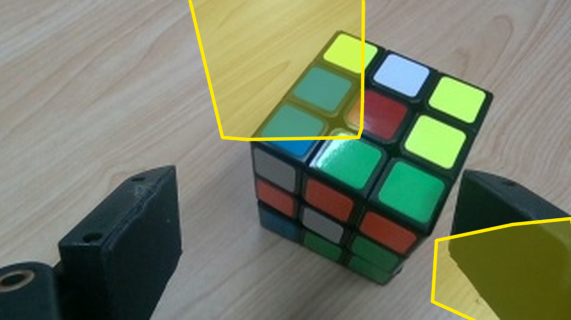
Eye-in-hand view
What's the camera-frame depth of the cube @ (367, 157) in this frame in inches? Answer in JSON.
{"result_in": 4.3}
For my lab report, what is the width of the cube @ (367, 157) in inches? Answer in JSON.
{"result_in": 2.1}
